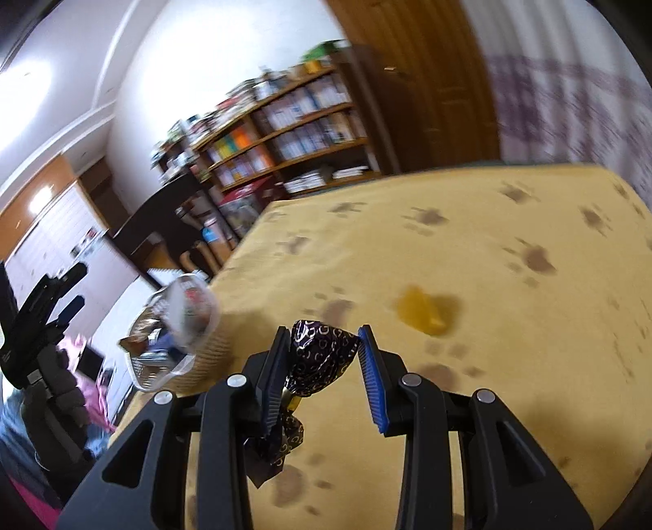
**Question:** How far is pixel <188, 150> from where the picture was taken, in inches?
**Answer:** 91.6in

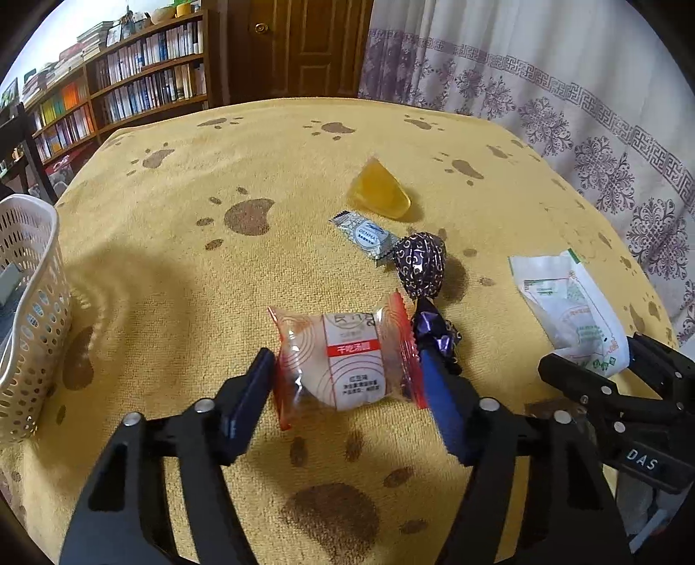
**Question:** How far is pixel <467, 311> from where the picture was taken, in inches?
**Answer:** 6.1in

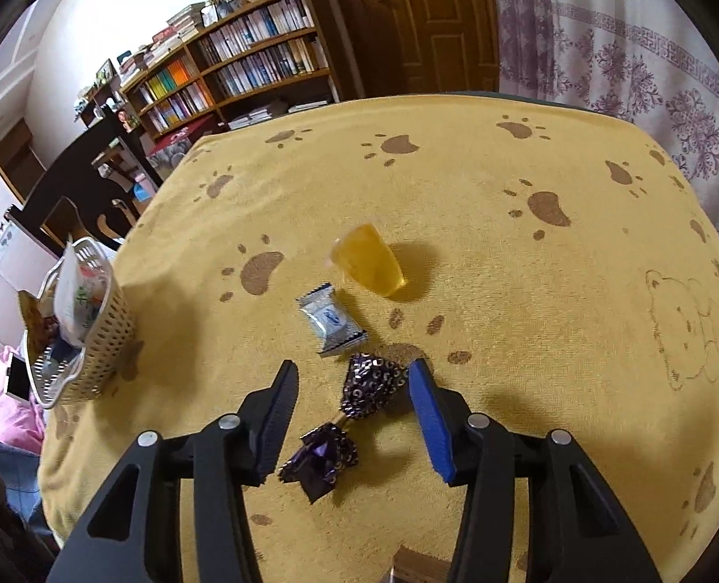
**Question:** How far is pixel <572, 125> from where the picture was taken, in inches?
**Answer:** 9.9in

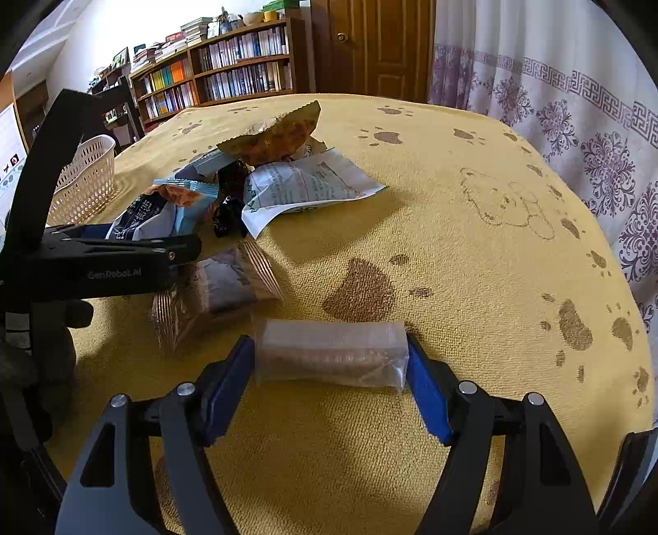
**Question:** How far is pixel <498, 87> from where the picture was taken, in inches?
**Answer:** 21.3in

